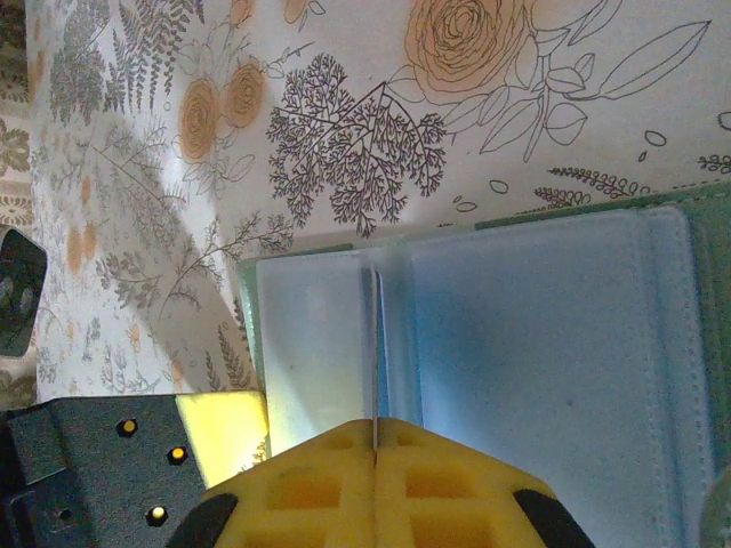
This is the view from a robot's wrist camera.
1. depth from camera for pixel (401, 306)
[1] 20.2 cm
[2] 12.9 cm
[2]
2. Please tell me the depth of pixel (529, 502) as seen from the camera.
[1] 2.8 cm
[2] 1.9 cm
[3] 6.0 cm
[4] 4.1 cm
[3]
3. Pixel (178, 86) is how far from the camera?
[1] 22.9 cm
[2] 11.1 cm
[1]
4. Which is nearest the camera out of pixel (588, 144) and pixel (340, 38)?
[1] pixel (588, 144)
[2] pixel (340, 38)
[1]
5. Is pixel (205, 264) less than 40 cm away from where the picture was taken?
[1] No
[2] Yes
[2]
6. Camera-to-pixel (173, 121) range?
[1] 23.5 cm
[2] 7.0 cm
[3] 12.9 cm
[1]
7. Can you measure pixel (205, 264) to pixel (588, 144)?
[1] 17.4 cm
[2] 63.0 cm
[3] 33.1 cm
[1]
